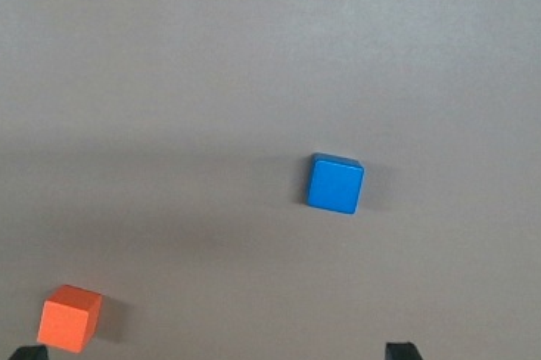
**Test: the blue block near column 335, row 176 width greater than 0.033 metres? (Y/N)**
Y

